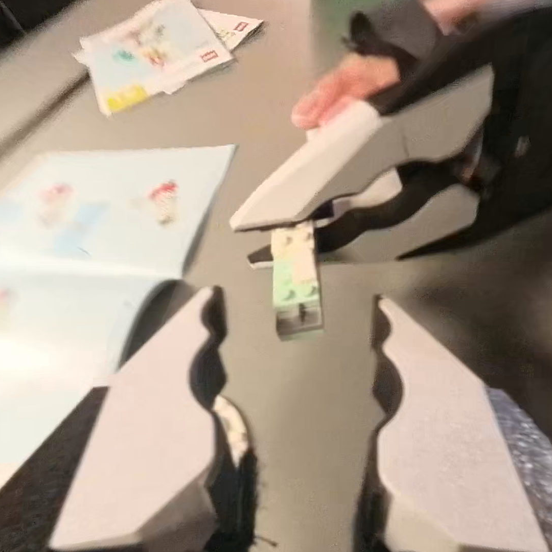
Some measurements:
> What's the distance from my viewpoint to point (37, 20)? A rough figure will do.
187 cm
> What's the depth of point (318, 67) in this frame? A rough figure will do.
38 cm
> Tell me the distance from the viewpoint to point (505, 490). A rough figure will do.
6 cm
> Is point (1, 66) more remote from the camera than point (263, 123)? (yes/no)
yes
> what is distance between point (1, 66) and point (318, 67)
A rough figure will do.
39 cm
